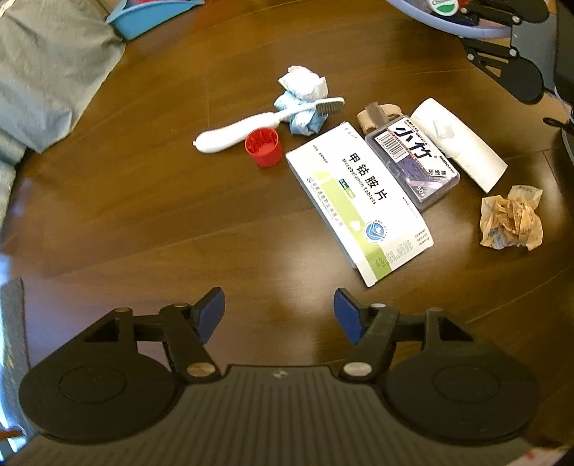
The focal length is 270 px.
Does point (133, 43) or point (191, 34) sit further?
point (133, 43)

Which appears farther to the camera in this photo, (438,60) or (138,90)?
(138,90)

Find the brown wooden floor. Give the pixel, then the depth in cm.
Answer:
[143,214], 29.5 cm

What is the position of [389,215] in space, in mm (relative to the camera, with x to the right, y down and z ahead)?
(86, -12, 200)

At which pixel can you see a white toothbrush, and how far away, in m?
[250,125], 0.257 m

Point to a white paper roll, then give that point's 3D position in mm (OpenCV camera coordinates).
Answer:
(459, 143), at (166, -82, 199)

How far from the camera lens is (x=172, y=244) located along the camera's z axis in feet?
0.890

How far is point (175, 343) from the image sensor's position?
70 mm

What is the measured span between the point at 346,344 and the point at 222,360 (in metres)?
0.116

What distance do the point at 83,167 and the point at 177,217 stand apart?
0.898ft

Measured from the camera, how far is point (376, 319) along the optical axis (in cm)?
8.5

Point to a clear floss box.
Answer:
(412, 157)

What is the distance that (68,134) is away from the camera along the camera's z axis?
427mm

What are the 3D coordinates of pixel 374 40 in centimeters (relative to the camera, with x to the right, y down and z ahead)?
(13.1, -27.0, 28.8)

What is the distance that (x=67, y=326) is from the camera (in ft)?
0.941

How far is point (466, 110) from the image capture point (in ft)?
0.754

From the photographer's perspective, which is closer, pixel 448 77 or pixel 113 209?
pixel 448 77

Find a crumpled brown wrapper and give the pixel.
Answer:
(511, 222)

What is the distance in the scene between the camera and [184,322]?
8.3 cm

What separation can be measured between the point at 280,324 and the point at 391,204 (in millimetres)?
138

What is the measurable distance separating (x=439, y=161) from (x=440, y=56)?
207 millimetres

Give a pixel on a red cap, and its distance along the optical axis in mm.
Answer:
[262, 146], 268 mm

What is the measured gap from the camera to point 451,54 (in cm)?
25.5
